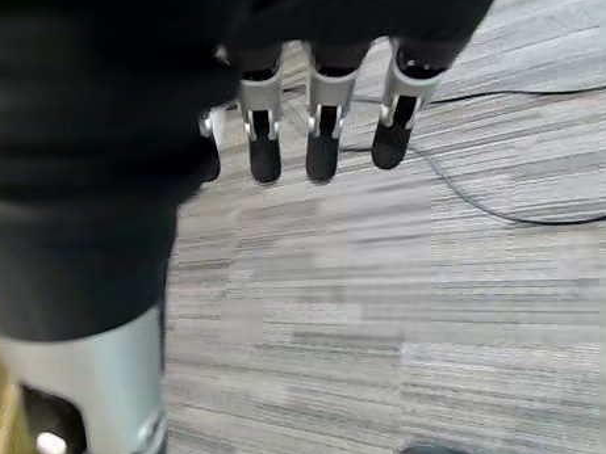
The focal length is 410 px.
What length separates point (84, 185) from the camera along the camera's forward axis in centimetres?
4.9

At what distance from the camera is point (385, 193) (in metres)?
0.718

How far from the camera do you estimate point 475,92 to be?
702mm

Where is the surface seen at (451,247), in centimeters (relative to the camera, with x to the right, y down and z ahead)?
(21.3, 3.2, 64.6)

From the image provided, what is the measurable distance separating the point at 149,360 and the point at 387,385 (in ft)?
2.034

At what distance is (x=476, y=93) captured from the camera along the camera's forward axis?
70.1 cm

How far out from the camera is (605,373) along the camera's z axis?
1.732 feet

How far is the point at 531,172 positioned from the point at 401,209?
0.174 metres

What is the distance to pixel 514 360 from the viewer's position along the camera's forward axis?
1.870 ft

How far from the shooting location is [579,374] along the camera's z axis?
0.538 metres

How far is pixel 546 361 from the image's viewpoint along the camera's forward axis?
1.822ft

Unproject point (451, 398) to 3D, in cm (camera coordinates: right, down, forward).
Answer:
(19.9, 23.4, 58.6)

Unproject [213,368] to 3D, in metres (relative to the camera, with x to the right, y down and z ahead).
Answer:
(-0.174, 0.276, 0.778)

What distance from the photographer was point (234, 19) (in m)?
0.058

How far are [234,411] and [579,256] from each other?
1.883 ft

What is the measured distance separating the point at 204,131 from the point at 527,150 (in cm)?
66.5

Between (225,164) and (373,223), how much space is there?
380mm

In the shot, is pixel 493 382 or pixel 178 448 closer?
pixel 493 382

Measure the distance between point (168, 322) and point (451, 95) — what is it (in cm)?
68.4

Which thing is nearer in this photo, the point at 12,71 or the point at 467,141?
the point at 12,71

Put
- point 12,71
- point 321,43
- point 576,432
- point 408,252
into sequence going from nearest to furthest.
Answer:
point 12,71 < point 321,43 < point 576,432 < point 408,252

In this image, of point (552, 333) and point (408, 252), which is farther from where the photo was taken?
point (408, 252)

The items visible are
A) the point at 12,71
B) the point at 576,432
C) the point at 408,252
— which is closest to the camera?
the point at 12,71
